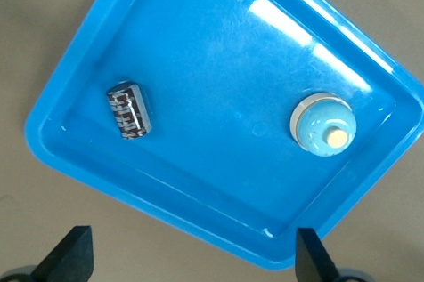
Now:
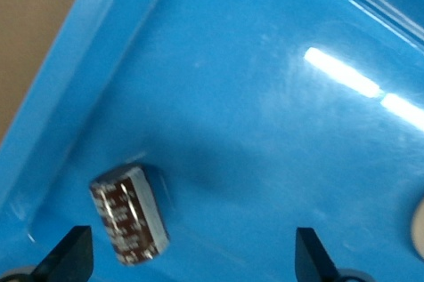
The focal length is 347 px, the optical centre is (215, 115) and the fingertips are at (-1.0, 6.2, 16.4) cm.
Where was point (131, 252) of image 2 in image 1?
[131, 131]
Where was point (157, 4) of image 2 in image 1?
out of view
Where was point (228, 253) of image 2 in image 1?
[185, 136]
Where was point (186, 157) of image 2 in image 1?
[162, 79]
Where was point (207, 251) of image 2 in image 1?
[173, 135]
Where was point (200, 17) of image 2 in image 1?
out of view
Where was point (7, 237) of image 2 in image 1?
[52, 126]
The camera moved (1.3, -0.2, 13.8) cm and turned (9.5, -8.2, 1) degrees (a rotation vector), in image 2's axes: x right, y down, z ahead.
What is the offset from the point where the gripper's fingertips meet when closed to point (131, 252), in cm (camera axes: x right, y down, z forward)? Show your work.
In image 1: (131, 131)
Lens distortion: small
Corrected for the turn = (131, 131) rotated by (-9.5, 8.2, -1) degrees = (182, 190)
Parallax in y = 190 - 252 = -62 px
Pixels from centre = 190 - 115 = 75 px
Depth = (focal length · move down - pixels from centre · move ahead) / parallax = (347 · (-0.2) - 75 · 13.8) / (-62) = (-69.4 - 1035) / (-62) = -1104.4 / (-62) = 17.8 cm
Right of the camera = (x - centre x) · depth / focal length = (131 - 215) · 17.8 / 347 = -4.3 cm
Down from the camera = (y - centre y) · depth / focal length = (252 - 115) · 17.8 / 347 = 7.0 cm
From the fingertips = (right, down, depth) - fingertips = (-4.3, 7.0, 17.8) - (-1.0, 6.2, 16.4) = (-3.3, 0.8, 1.4) cm
Would closing now pinch that exact spot? maybe
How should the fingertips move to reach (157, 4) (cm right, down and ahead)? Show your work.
In image 1: out of view, so can't triangulate
Estimated depth ≈ 17.6 cm
Right of the camera = (x - centre x) · depth / focal length = (157 - 215) · 17.6 / 347 = -2.9 cm
Down from the camera = (y - centre y) · depth / focal length = (4 - 115) · 17.6 / 347 = -5.6 cm
From the fingertips = (right, down, depth) - fingertips = (-2.9, -5.6, 17.6) - (-1.0, 6.2, 16.4) = (-1.9, -11.8, 1.2) cm
Would closing now pinch that exact spot? no
